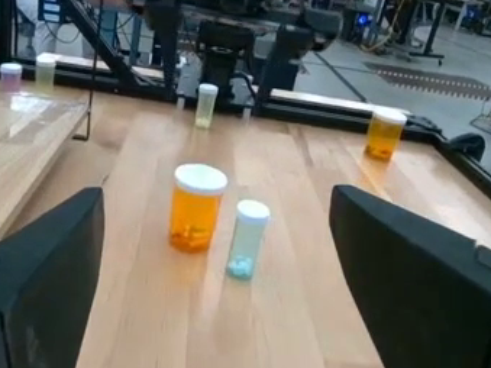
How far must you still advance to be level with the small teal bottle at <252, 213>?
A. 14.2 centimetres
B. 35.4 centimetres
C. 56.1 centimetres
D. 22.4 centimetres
D
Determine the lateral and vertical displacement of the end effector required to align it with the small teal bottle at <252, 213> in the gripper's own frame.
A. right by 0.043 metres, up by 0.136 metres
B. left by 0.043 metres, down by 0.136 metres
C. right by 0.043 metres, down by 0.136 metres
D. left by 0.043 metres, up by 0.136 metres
C
